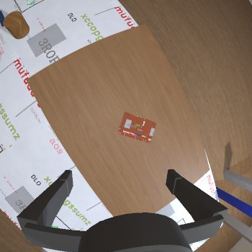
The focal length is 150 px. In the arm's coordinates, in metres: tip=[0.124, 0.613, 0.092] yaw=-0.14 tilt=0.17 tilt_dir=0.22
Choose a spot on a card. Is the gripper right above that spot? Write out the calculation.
Card: pixel (137, 127)
Going straight down, the gripper lands at: (101, 145)
Gap right in the picture: about 0.085 m
Gap up in the picture: about 0.040 m
Picture right, in the arm's axes = (cos(yaw), sin(yaw)) = (cos(-0.14), sin(-0.14)) = (0.990, -0.140)
Picture up, in the arm's axes = (-sin(yaw), cos(yaw)) = (0.140, 0.990)
Move = gap right * picture right + gap up * picture up = 0.085 * (0.990, -0.140) + 0.040 * (0.140, 0.990) = (0.090, 0.028) m
Goal = tip + move = (0.124, 0.613) + (0.090, 0.028) = (0.214, 0.641) m
Length of the move = sqrt(0.090^2 + 0.028^2) = 0.094 m
Lined up (within 0.02 m)? 0.094 >= 0.02, so no
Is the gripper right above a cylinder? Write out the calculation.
Cylinder: pixel (17, 24)
Going straight down, the gripper lands at: (101, 145)
Gap right in the picture: about -0.195 m
Gap up in the picture: about 0.272 m
Picture right, in the arm's axes = (cos(yaw), sin(yaw)) = (cos(-0.14), sin(-0.14)) = (0.990, -0.140)
Picture up, in the arm's axes = (-sin(yaw), cos(yaw)) = (0.140, 0.990)
Move = gap right * picture right + gap up * picture up = -0.195 * (0.990, -0.140) + 0.272 * (0.140, 0.990) = (-0.155, 0.297) m
Goal = tip + move = (0.124, 0.613) + (-0.155, 0.297) = (-0.031, 0.910) m
Length of the move = sqrt((-0.155)^2 + 0.297^2) = 0.335 m
Lined up (within 0.02 m)? 0.335 >= 0.02, so no
